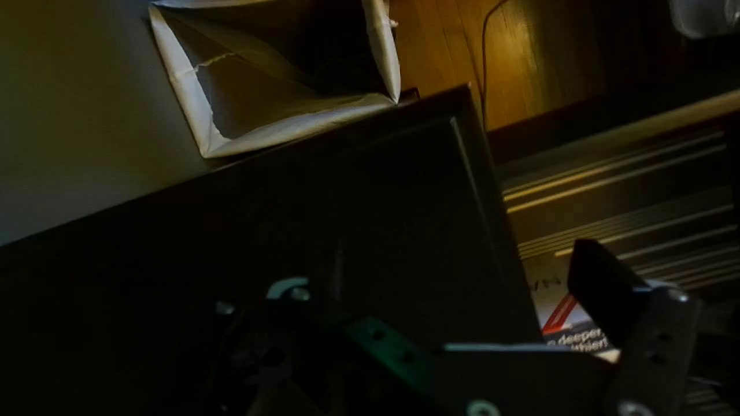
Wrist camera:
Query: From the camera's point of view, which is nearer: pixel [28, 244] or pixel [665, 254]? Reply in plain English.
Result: Weighing pixel [28, 244] against pixel [665, 254] for camera distance, the nearer is pixel [28, 244].
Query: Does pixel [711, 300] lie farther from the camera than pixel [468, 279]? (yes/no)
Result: yes
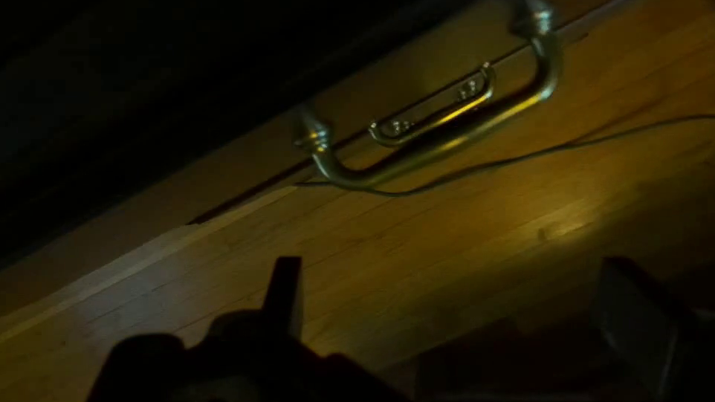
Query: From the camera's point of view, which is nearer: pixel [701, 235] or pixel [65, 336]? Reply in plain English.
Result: Weighing pixel [701, 235] against pixel [65, 336] for camera distance, the nearer is pixel [701, 235].
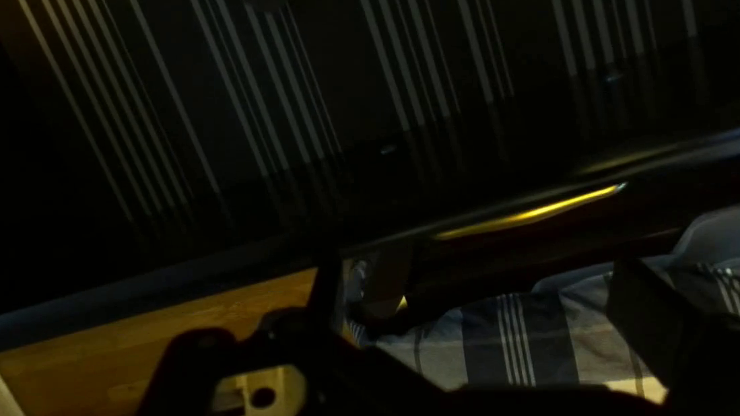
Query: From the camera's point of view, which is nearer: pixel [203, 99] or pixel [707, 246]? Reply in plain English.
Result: Weighing pixel [203, 99] against pixel [707, 246] for camera distance, the nearer is pixel [203, 99].
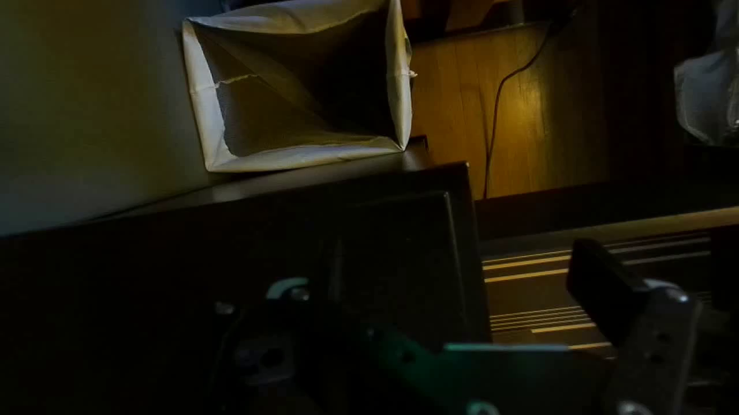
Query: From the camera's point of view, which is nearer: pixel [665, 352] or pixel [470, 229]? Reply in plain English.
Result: Weighing pixel [665, 352] against pixel [470, 229] for camera distance, the nearer is pixel [665, 352].
